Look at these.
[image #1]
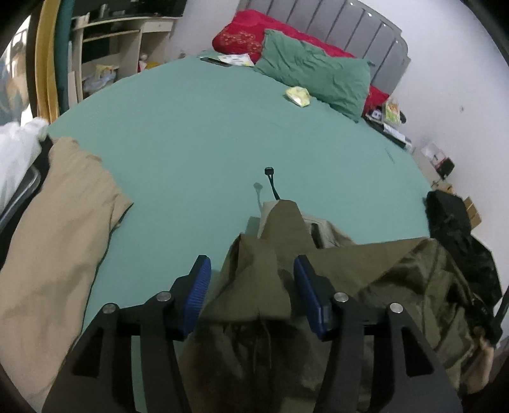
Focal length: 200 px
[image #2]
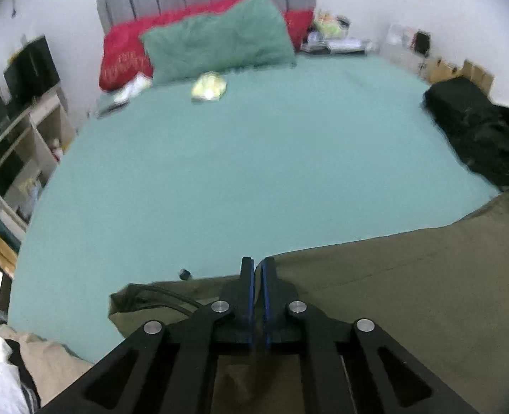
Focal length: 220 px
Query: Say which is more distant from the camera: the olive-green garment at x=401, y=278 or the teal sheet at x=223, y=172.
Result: teal sheet
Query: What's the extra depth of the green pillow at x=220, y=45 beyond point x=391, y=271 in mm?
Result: 482
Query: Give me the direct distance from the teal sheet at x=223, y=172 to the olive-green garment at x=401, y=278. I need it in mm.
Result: 310
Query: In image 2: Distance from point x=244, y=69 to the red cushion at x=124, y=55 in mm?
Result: 606
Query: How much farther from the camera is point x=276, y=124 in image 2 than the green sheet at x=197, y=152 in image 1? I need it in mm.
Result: 143
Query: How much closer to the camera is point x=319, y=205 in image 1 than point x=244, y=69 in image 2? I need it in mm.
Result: 389
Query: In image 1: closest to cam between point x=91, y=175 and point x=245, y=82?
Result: point x=91, y=175
